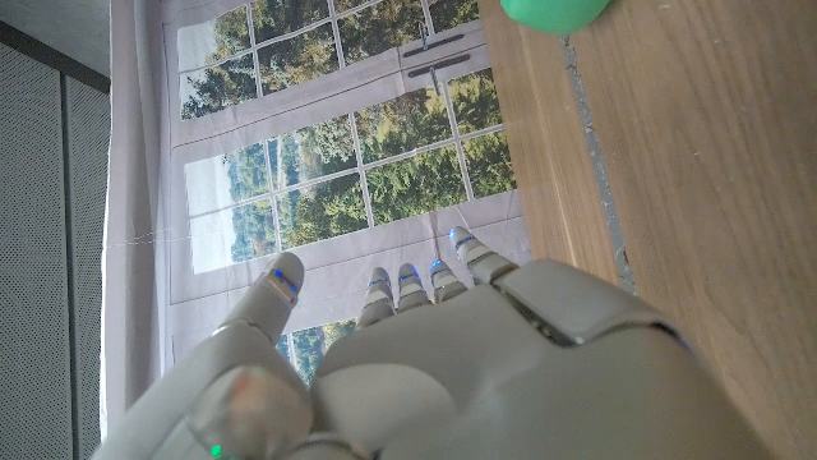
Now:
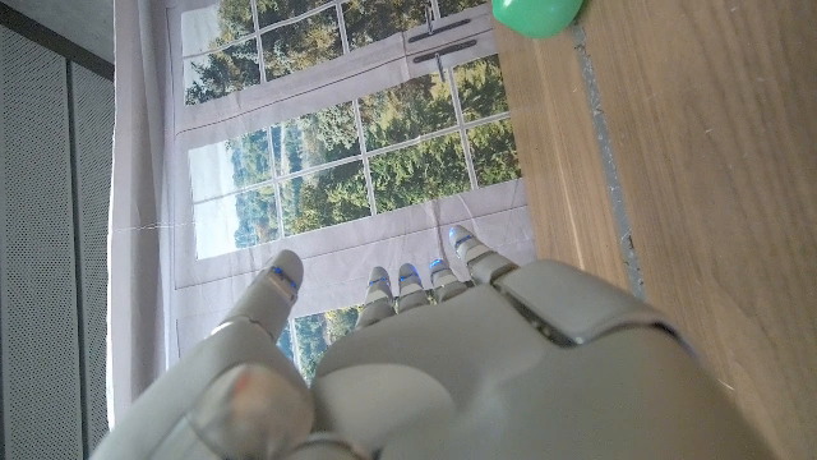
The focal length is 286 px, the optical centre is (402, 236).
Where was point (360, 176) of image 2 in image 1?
[357, 189]
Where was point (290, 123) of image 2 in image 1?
[287, 136]
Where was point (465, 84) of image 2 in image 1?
[459, 98]
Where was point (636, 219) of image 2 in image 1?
[629, 234]
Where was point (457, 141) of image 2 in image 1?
[453, 153]
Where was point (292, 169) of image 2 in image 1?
[290, 182]
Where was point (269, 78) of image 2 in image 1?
[266, 92]
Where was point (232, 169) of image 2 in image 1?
[229, 183]
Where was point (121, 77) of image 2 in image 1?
[117, 91]
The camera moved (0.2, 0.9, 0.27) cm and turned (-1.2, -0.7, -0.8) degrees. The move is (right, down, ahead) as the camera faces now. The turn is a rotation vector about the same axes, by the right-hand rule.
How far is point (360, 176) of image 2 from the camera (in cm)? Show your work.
Match in image 1: (357, 189)
Lens distortion: small
With the camera's turn undone = (357, 189) rotated by (1.2, 0.7, 0.8) degrees = (361, 182)
Parallax in y = 182 - 176 = 6 px, too small to triangulate
Estimated depth ≈ 56.9 cm
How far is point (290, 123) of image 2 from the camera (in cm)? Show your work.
Match in image 1: (287, 136)
Lens distortion: small, but non-square pixels can throw off triangulation
Estimated depth ≈ 60.7 cm
